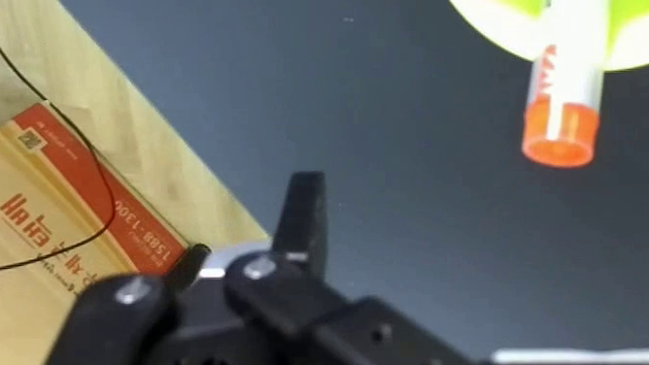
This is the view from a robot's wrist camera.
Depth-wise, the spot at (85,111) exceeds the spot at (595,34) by 124 cm.
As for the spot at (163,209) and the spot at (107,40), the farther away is the spot at (163,209).
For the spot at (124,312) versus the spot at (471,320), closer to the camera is the spot at (124,312).
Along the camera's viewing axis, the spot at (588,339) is 34 cm out.
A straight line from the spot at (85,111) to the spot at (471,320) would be 119 cm long.
